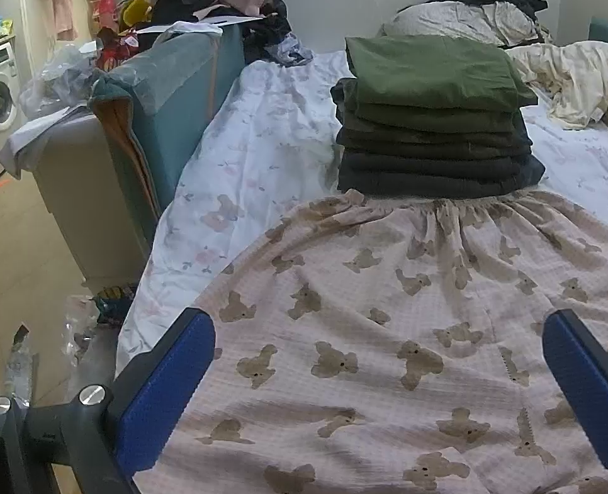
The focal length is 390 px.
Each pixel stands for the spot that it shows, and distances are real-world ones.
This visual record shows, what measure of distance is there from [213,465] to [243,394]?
74mm

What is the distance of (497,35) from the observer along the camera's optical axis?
1246 millimetres

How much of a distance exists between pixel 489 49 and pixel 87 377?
1.052m

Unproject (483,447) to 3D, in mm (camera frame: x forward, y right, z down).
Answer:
(253, 132, 164)

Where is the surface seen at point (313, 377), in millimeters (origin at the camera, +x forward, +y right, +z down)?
(334, 5, 117)

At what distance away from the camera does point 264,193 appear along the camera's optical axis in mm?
575

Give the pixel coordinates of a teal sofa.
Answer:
(168, 93)

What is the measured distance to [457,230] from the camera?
0.464 meters

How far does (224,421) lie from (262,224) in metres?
0.286

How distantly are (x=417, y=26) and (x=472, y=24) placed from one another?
0.762 ft

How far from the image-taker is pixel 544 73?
3.050 feet

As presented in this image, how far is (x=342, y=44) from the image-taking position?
1.492 metres

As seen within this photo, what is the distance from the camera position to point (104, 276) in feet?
3.011

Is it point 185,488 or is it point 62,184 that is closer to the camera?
point 185,488

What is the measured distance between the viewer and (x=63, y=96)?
703mm

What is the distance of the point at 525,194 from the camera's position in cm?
50.1

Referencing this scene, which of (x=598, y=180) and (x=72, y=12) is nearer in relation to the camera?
(x=598, y=180)

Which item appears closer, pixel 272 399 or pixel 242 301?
pixel 272 399
